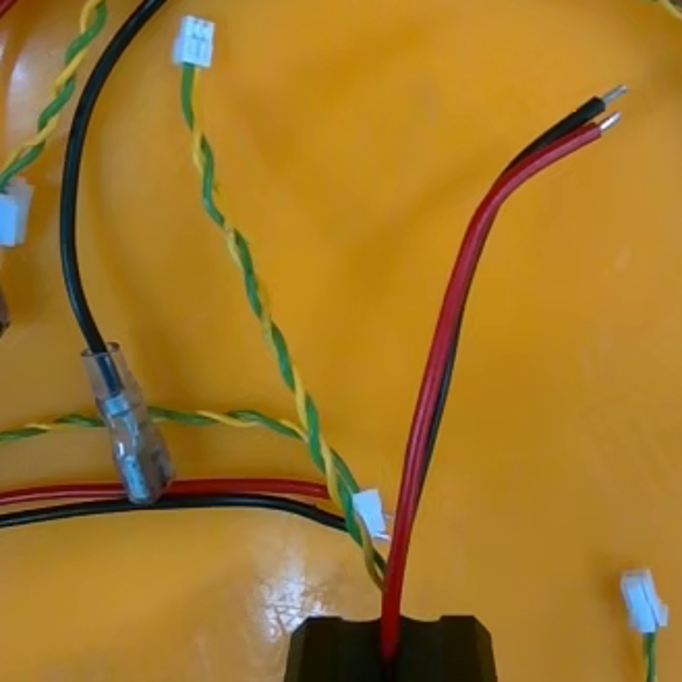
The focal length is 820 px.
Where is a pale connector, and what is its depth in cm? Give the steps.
Pixel: (141, 459)
Endpoints: (106, 351), (155, 500)
Size in pixels = sqrt((155 - 106)^2 + (500 - 351)^2) = 157 px
True size ≈ 2.2 cm
Depth = focal length * true size / size in pixels = 820 * 2.2 / 157 = 11.5 cm
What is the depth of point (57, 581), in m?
0.126
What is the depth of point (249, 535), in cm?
12.5
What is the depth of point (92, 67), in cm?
10.4
